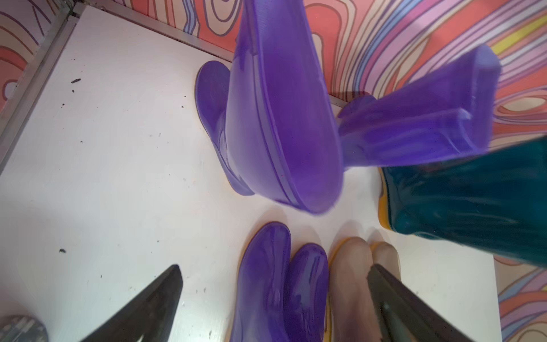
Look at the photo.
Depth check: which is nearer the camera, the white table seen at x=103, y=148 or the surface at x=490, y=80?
The surface at x=490, y=80
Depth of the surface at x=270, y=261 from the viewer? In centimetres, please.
31.6 centimetres
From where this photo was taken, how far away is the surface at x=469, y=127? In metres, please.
0.178 metres
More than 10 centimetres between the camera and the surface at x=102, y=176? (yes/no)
Yes
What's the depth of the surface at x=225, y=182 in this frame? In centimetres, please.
36.0 centimetres
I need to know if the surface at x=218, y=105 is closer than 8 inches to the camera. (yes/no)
No
